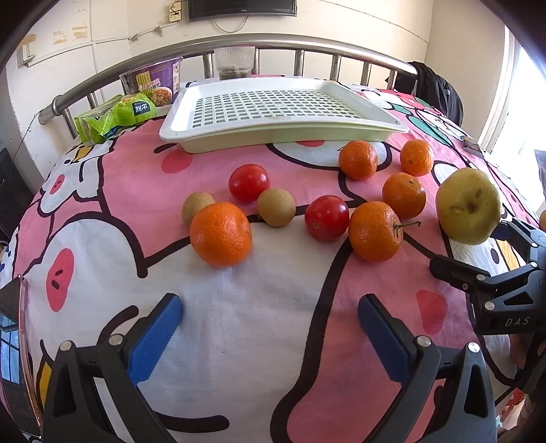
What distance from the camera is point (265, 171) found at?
0.151 metres

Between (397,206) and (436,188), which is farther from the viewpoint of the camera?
(436,188)

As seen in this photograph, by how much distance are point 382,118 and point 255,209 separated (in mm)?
264

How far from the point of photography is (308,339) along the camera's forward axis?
0.101 metres

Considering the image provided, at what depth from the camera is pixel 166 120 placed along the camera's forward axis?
0.194 m

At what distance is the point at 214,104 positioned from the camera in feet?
0.938

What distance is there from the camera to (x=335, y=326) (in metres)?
0.105

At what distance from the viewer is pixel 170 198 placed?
0.164m

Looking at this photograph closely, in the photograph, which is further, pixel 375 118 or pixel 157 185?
pixel 375 118

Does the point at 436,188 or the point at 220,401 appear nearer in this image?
the point at 220,401

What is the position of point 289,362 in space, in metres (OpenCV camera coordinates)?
(0.010, 0.065, 0.093)

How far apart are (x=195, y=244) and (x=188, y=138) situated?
0.116m

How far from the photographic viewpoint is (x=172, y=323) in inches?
3.67

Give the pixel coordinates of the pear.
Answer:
[469,206]

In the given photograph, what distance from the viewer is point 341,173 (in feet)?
0.622

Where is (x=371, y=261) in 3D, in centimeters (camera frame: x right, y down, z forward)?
(7.0, 1.9, 13.1)

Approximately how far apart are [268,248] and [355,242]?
0.181ft

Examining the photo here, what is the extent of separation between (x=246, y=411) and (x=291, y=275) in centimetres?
8.3
